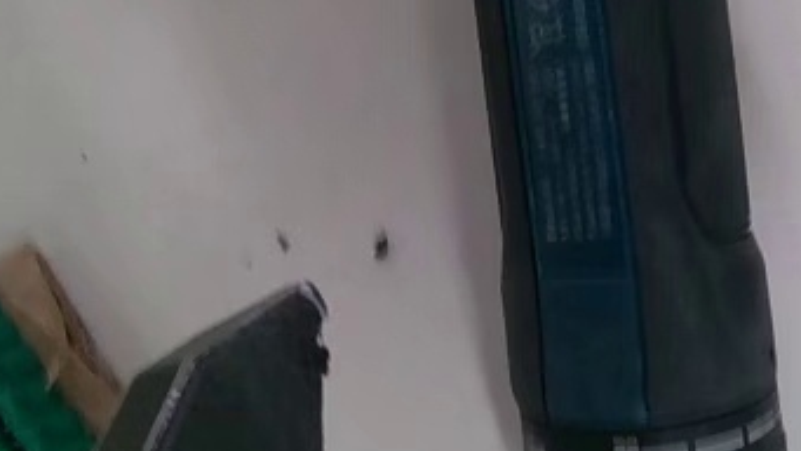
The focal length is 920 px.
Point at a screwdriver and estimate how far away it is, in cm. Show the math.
Location: (600, 45)
Edge pixels: (492, 131), (739, 102)
Span in the image = sqrt((739 - 492)^2 + (131 - 102)^2) = 249 px
Physical span: about 3.3 cm
Distance = focal length * physical span / span in the image = 920 * 3.3 / 249 = 12.2 cm
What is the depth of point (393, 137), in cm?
15.0
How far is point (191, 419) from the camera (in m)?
0.077
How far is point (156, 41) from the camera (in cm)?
14.8
